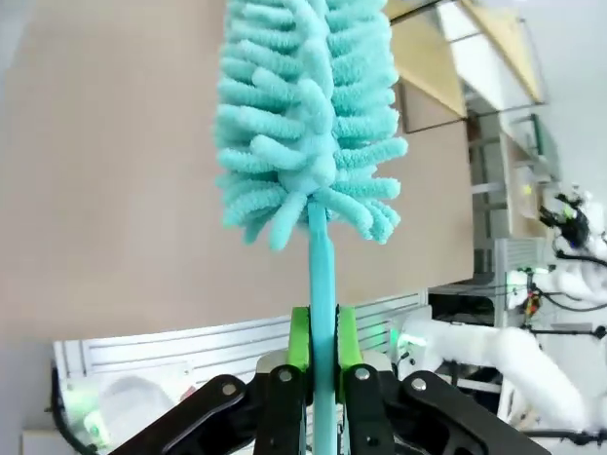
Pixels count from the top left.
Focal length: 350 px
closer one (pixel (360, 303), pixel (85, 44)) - pixel (85, 44)
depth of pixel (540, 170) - 2027 mm
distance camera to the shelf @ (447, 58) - 685 mm
